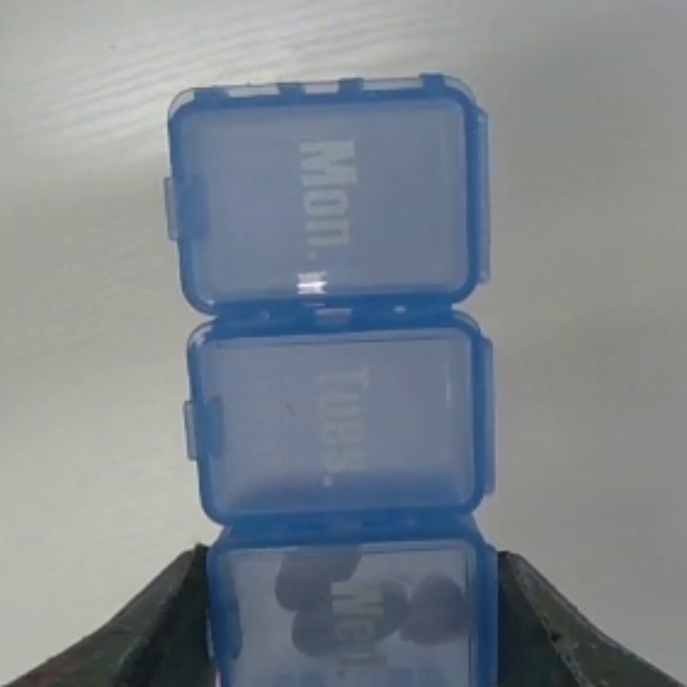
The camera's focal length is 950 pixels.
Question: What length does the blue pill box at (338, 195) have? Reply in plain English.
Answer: It measures roughly 40mm.

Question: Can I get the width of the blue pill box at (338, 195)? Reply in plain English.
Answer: About 27mm across.

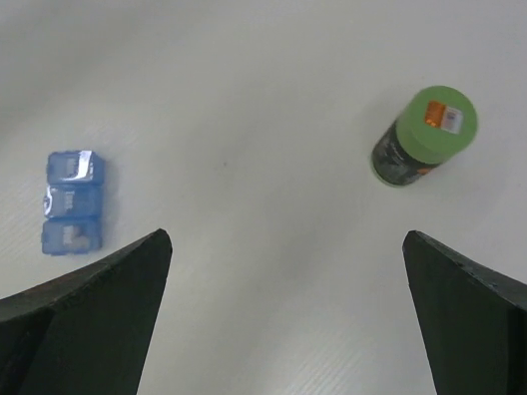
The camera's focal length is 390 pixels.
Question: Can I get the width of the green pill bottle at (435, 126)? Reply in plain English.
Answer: About 44mm across.

